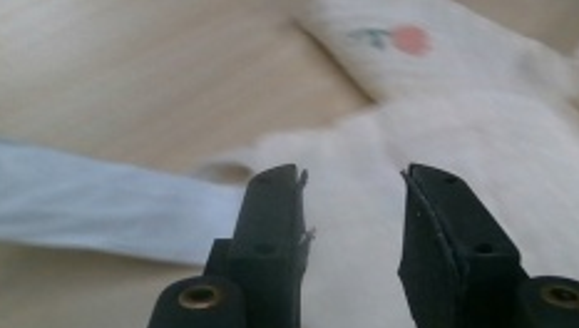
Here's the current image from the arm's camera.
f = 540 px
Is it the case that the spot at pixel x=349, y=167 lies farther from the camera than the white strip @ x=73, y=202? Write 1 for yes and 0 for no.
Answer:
1
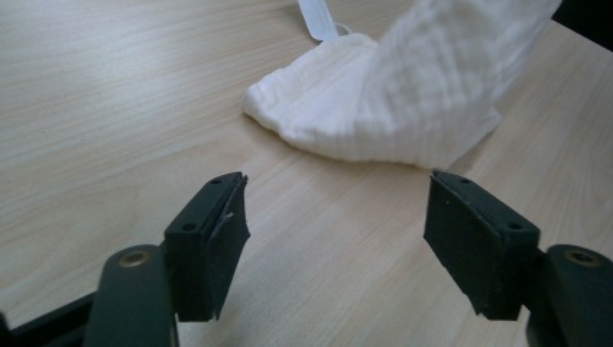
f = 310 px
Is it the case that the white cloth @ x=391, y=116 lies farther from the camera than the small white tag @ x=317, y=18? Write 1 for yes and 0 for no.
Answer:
0
